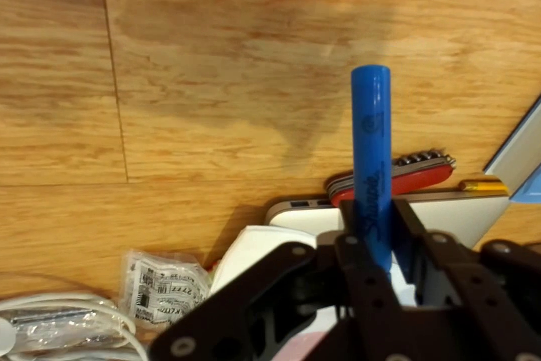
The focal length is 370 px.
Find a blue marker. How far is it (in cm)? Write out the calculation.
Location: (370, 75)
Edge pixels: (353, 169), (390, 168)
Apparent size = √((390 − 353)² + (169 − 168)²) = 37 px
Actual size ≈ 1.6 cm
Depth = focal length × actual size ÷ apparent size = 370 × 1.6 ÷ 37 = 16.0 cm
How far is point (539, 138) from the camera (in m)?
0.250
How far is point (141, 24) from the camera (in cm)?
14.8
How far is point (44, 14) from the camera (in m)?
0.136
